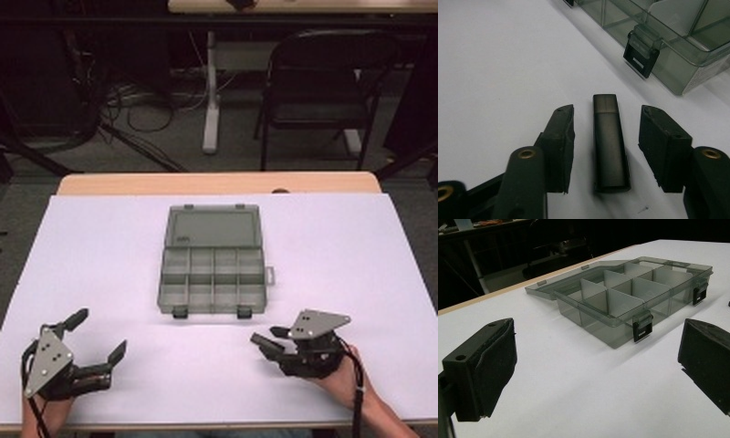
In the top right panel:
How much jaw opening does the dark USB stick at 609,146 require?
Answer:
About 1.6 cm, judging by the image.
